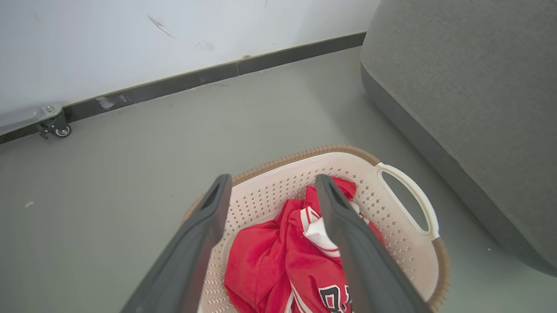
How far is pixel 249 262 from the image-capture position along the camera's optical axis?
300 mm

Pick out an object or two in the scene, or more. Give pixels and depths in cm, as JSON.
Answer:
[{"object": "clothing", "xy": [278, 256], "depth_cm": 29.7}, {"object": "dark baseboard", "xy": [196, 80], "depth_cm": 59.2}]

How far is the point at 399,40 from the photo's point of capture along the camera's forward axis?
1.237 ft

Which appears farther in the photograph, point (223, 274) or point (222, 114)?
point (222, 114)

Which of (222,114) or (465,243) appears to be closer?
(465,243)

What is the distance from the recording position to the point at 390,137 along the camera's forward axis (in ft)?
1.741

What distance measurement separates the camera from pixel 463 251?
15.57 inches

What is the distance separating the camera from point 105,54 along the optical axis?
45.4 centimetres

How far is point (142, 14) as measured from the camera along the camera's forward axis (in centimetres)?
42.7

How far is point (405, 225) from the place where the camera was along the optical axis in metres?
0.284

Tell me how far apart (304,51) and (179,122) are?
1.435ft

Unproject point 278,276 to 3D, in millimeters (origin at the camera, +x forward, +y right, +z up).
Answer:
(293, -1, -156)

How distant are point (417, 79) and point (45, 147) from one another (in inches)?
33.35

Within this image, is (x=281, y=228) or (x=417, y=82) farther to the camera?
(x=417, y=82)

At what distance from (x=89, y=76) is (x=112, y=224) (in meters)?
0.356

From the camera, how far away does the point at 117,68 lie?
0.488 metres

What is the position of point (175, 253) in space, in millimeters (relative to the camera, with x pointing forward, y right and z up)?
(64, -32, -27)

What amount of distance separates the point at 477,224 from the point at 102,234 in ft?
2.486
